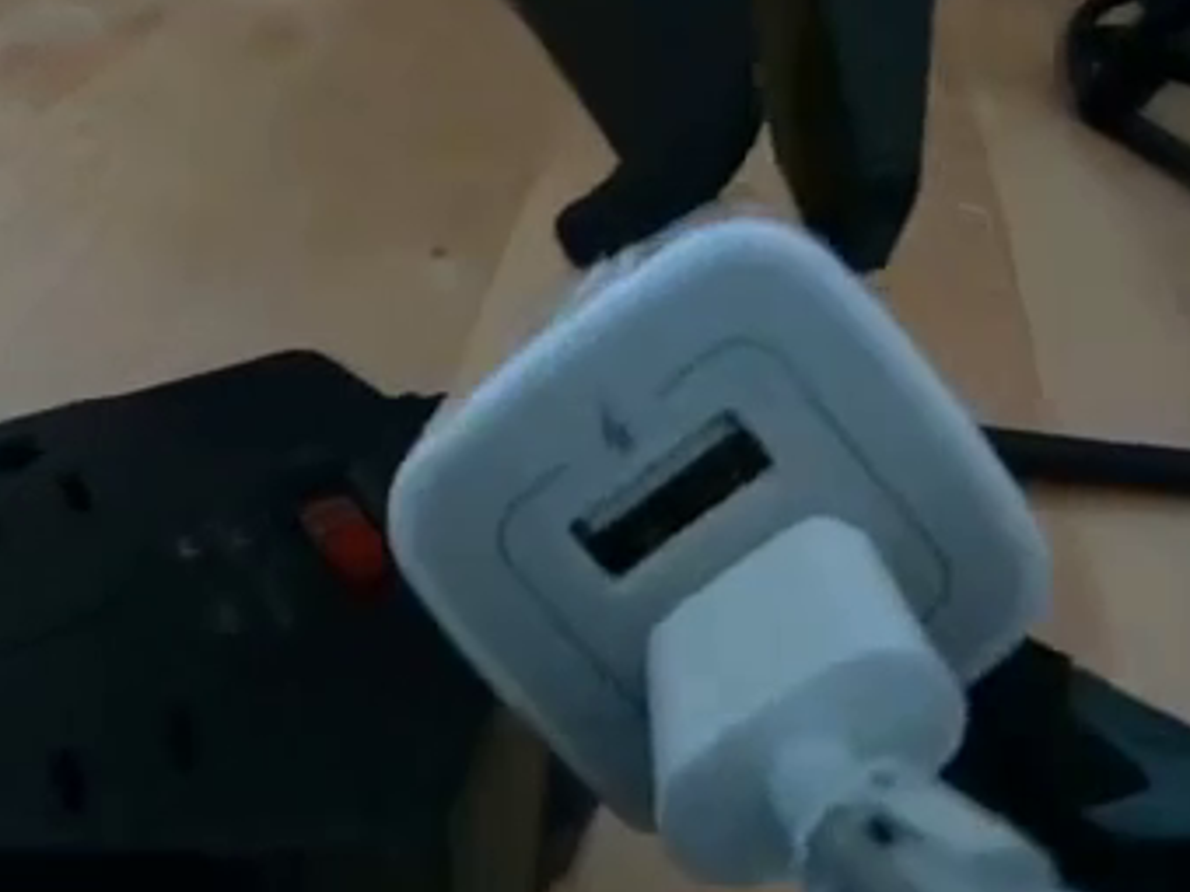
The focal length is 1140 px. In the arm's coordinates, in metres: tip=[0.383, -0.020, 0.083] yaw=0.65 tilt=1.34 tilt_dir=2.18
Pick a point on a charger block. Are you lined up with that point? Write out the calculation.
Charger block: pixel (873, 428)
Where the gripper would land if it went straight down: below the image
Offset right in the image ≈ 0.008 m
Offset up in the image ≈ -0.016 m, after correcting for the viewing angle (in raw pixels, the point is above the landing spot)
Image right, in the arm's axes = (cos(yaw), sin(yaw)) = (cos(0.65), sin(0.65)) = (0.796, 0.605)
Image up, in the arm's axes = (-sin(yaw), cos(yaw)) = (-0.605, 0.796)
Move = offset right × image right + offset up × image up = 0.008 × (0.796, 0.605) + (-0.016) × (-0.605, 0.796) = (0.016, -0.008) m
Target = tip + move = (0.383, -0.020) + (0.016, -0.008) = (0.399, -0.028) m
Length of the move = √(0.016² + (-0.008)²) = 0.018 m
Lined up (within 0.02 m)? 0.018 < 0.02, so yes
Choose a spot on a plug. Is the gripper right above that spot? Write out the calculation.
Plug: pixel (806, 680)
Where the gripper would land if it went straight down: below the image
Offset right in the image ≈ 0.002 m
Offset up in the image ≈ -0.032 m, after correcting for the viewing angle (in raw pixels, the point is above the landing spot)
Image right, in the arm's axes = (cos(yaw), sin(yaw)) = (cos(0.65), sin(0.65)) = (0.796, 0.605)
Image up, in the arm's axes = (-sin(yaw), cos(yaw)) = (-0.605, 0.796)
Move = offset right × image right + offset up × image up = 0.002 × (0.796, 0.605) + (-0.032) × (-0.605, 0.796) = (0.021, -0.024) m
Target = tip + move = (0.383, -0.020) + (0.021, -0.024) = (0.404, -0.044) m
Length of the move = √(0.021² + (-0.024)²) = 0.032 m
Lined up (within 0.02 m)? 0.032 ≥ 0.02, so no
